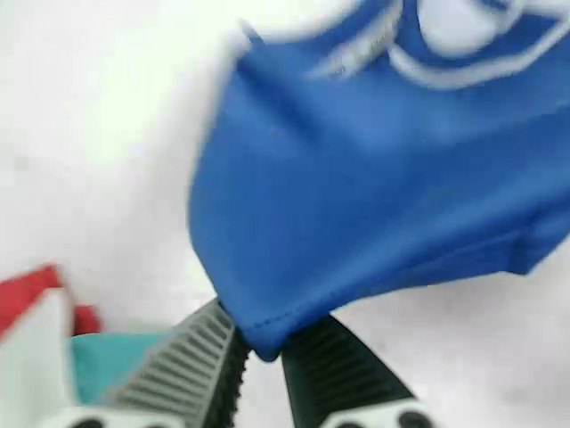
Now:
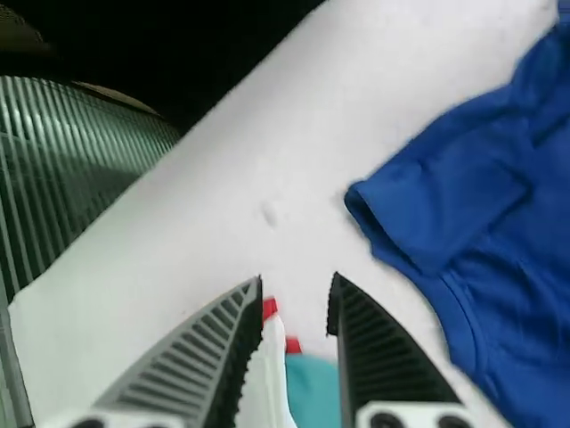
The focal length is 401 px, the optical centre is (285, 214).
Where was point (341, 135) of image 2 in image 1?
[117, 55]
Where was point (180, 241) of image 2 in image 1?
out of view
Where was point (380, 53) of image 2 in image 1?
out of view
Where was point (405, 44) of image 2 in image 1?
out of view
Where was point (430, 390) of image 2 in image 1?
on the gripper
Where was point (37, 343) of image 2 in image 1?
out of view
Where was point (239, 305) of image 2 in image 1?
on the gripper
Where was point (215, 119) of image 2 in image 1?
out of view
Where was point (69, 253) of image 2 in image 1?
out of view
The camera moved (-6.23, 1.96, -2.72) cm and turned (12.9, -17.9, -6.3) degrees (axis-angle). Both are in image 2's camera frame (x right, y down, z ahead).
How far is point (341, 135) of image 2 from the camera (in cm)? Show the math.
In image 1: (117, 55)
Lens distortion: small
With the camera's turn undone = (117, 55) rotated by (-12.9, 17.9, 6.3) degrees = (268, 151)
Parallax in x = 268 − 341 = -73 px
Pixels from centre = 268 − 285 = -17 px
Depth = (focal length × move right − pixels from centre × move ahead) / parallax = (401 × (-6.23) − (-17) × (-2.72)) / (-73) = (-2498.23 − 46.24) / (-73) = -2544.47 / (-73) = 34.9 cm
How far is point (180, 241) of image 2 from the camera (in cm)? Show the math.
In image 1: out of view, so can't triangulate
Estimated depth ≈ 41.8 cm
